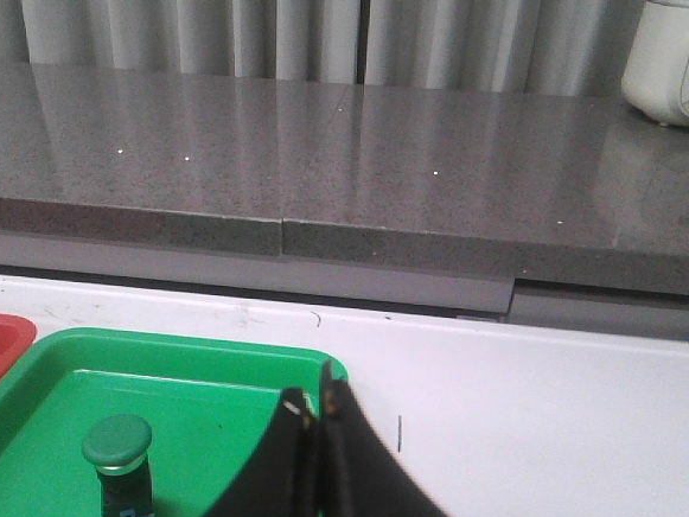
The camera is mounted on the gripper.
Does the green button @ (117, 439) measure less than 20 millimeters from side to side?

nope

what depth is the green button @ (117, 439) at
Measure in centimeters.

From the lens, the green button @ (117, 439) is about 32.9 centimeters away.

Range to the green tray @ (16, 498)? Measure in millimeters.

The camera sees the green tray @ (16, 498) at a depth of 378 millimeters.

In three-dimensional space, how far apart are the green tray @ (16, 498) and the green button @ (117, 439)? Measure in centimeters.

The distance separating the green tray @ (16, 498) and the green button @ (117, 439) is roughly 10.8 centimeters.

